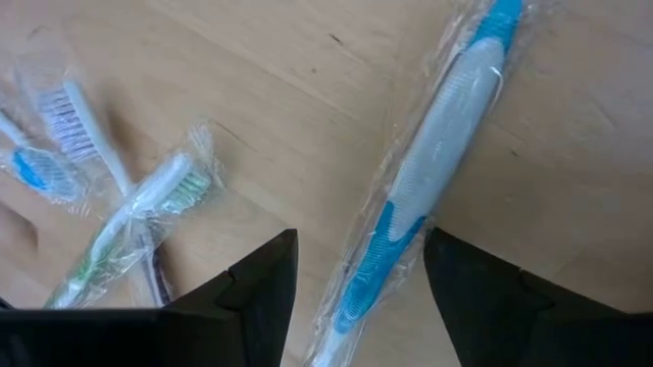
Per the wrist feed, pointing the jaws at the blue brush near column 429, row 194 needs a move up.
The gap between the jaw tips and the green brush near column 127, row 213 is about 0.099 meters.
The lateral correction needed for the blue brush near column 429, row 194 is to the right.
